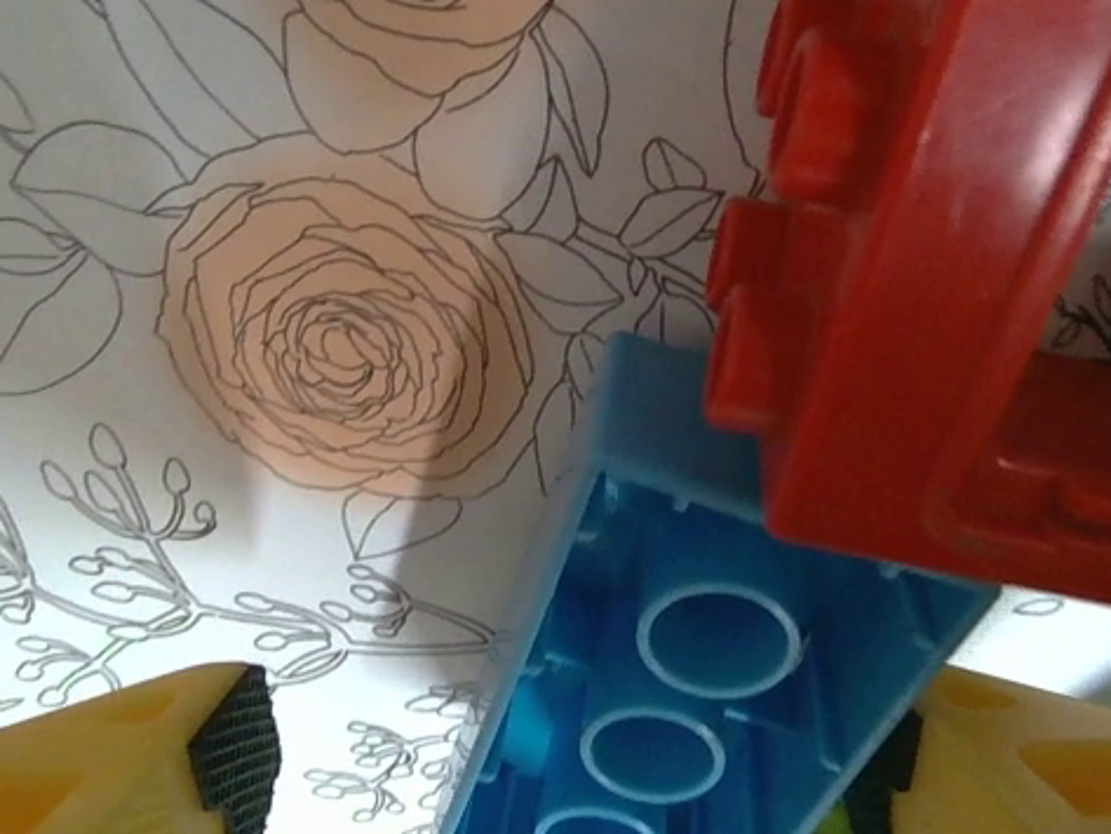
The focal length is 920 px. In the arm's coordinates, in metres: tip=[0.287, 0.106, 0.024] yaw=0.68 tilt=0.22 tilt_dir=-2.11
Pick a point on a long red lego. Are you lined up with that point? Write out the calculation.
Long red lego: at (954, 92)
Going straight down, the gripper lands at: (554, 698)
Offset right in the image ≈ 0.023 m
Offset up in the image ≈ 0.066 m
Image right, in the arm's axes = (cos(yaw), sin(yaw)) = (cos(0.68), sin(0.68)) = (0.778, 0.629)
Image up, in the arm's axes = (-sin(yaw), cos(yaw)) = (-0.629, 0.778)
Move = offset right × image right + offset up × image up = 0.023 × (0.778, 0.629) + 0.066 × (-0.629, 0.778) = (-0.024, 0.066) m
New position = tip + move = (0.287, 0.106) + (-0.024, 0.066) = (0.263, 0.172) m
Length of the move = √((-0.024)² + 0.066²) = 0.070 m
Lined up (within 0.02 m)? 0.070 ≥ 0.02, so no
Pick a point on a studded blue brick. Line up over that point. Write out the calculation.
Studded blue brick: at (694, 680)
Going straight down, the gripper lands at: (554, 698)
Offset right in the image ≈ 0.014 m
Offset up in the image ≈ 0.019 m
Image right, in the arm's axes = (cos(yaw), sin(yaw)) = (cos(0.68), sin(0.68)) = (0.778, 0.629)
Image up, in the arm's axes = (-sin(yaw), cos(yaw)) = (-0.629, 0.778)
Move = offset right × image right + offset up × image up = 0.014 × (0.778, 0.629) + 0.019 × (-0.629, 0.778) = (-0.001, 0.024) m
New position = tip + move = (0.287, 0.106) + (-0.001, 0.024) = (0.286, 0.130) m
Length of the move = √((-0.001)² + 0.024²) = 0.024 m
Lined up before the move (within 0.02 m)? 0.024 ≥ 0.02, so no
